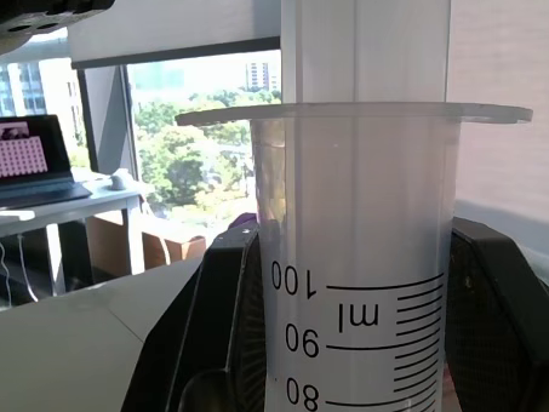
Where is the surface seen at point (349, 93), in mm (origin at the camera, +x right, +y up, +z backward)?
(12, 18, -78)

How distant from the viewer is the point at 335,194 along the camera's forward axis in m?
0.075

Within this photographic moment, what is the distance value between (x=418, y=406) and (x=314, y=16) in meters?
0.069

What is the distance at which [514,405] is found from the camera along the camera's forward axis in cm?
6.1

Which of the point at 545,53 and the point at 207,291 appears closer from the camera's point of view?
the point at 207,291

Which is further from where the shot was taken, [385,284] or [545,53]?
[545,53]

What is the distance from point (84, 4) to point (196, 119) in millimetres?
81

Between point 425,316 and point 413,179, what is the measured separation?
24 millimetres

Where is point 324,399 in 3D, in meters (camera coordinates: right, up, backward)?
(0.009, -0.033, -0.081)

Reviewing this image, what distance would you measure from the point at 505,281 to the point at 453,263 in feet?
0.052

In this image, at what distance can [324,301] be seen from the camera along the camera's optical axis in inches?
3.06

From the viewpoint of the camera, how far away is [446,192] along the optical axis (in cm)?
7.9

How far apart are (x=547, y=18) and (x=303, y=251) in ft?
2.451

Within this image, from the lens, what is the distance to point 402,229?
0.075 m

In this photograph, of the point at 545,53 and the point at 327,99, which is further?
the point at 545,53

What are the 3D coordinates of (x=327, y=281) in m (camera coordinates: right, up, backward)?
(0.009, -0.012, -0.077)

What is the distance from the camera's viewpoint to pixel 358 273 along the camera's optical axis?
0.076m

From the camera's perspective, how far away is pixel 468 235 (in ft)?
0.264

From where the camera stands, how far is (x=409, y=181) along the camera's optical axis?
7.4 centimetres

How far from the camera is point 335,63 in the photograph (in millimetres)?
78
